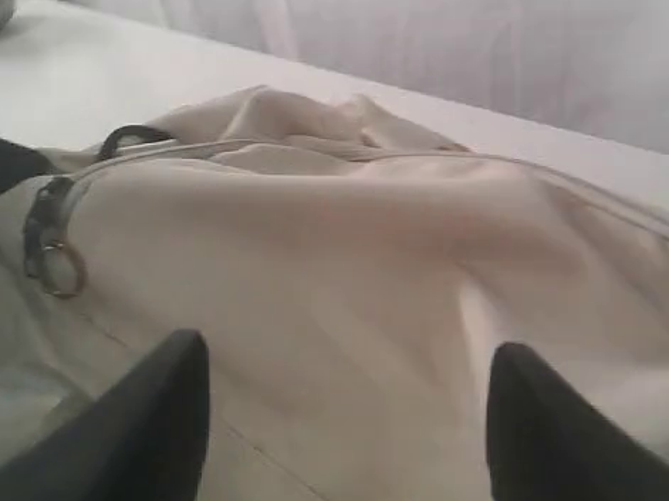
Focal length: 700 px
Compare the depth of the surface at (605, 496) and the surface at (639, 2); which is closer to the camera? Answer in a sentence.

Of the surface at (605, 496) and the surface at (639, 2), the camera is closer to the surface at (605, 496).

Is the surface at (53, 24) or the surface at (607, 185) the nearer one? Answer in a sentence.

Out of the surface at (53, 24) and the surface at (607, 185), closest to the camera is the surface at (607, 185).

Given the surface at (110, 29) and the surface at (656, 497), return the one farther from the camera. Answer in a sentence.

Of the surface at (110, 29) and the surface at (656, 497), the more remote from the camera is the surface at (110, 29).

